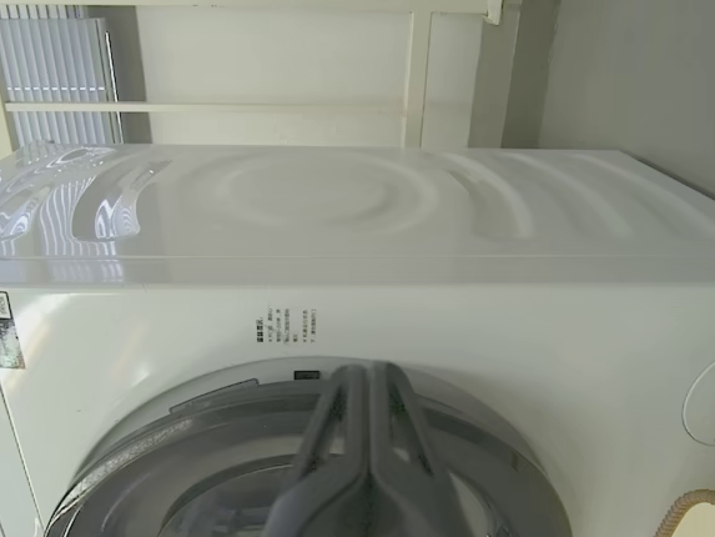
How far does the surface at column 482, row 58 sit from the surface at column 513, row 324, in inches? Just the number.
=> 31.3
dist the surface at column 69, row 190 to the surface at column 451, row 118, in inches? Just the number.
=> 30.0
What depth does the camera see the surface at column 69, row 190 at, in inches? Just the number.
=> 23.4
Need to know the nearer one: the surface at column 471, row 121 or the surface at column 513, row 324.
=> surface at column 513, row 324
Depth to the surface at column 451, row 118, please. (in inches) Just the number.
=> 45.9
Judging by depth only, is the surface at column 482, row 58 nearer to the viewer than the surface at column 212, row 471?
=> No
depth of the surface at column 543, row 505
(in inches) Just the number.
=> 18.5
